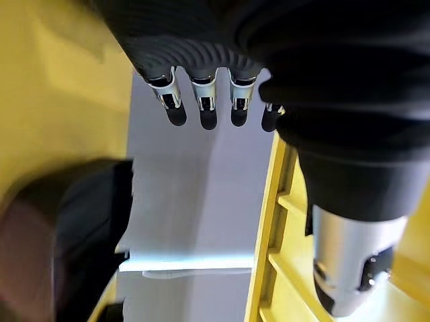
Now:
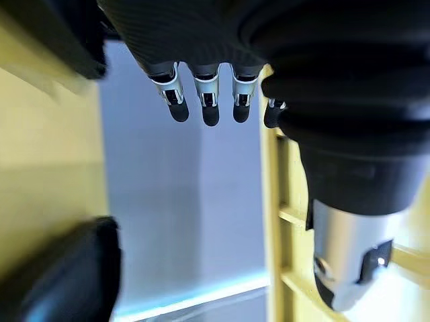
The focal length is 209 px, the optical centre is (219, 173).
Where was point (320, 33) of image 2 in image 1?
on the gripper
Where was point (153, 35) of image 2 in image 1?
on the gripper
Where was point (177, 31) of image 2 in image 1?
on the gripper
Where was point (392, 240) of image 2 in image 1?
on the gripper
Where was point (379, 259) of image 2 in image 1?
on the gripper
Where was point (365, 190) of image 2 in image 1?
on the gripper
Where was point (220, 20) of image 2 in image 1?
on the gripper
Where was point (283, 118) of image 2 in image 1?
on the gripper
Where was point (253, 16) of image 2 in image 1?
on the gripper
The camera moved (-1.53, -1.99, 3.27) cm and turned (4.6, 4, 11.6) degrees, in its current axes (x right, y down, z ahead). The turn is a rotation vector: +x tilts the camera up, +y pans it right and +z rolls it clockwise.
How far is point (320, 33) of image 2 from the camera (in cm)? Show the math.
Same point in image 1: it moves with the camera, so can't triangulate
Estimated depth ≈ 5.5 cm
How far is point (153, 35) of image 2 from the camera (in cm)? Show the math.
Same point in image 1: it moves with the camera, so can't triangulate
Estimated depth ≈ 7.5 cm
